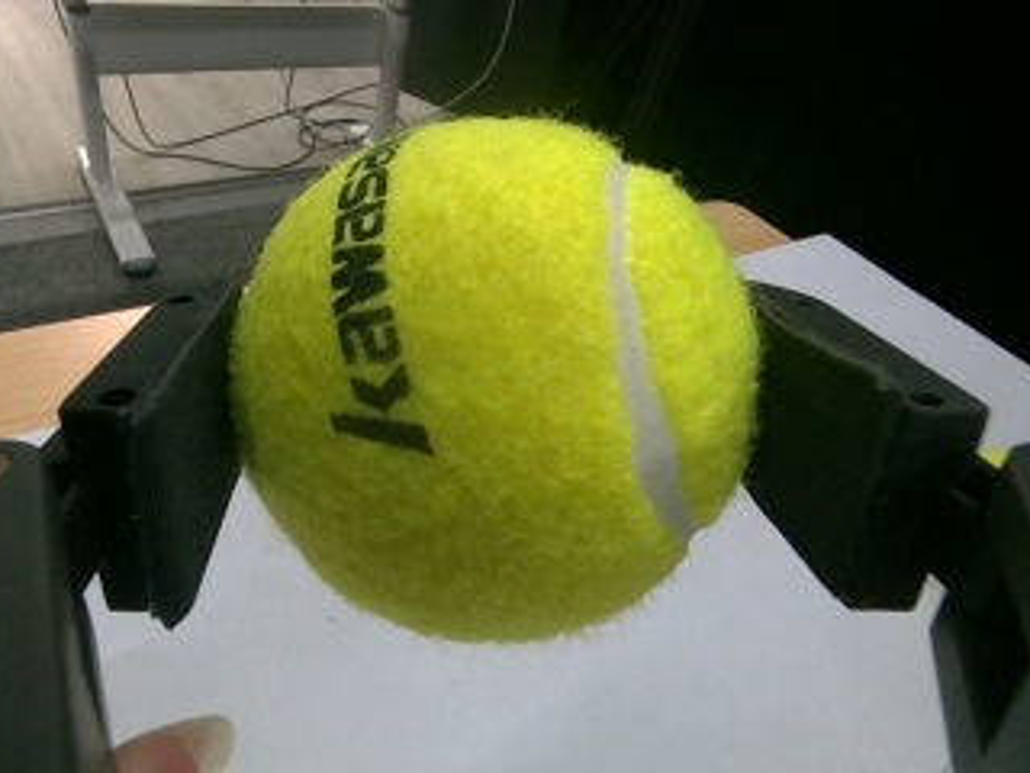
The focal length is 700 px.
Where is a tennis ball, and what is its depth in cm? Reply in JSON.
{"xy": [497, 349], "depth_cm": 7.3}
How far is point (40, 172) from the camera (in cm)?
171.2
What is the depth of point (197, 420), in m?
0.088
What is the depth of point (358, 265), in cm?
7.8
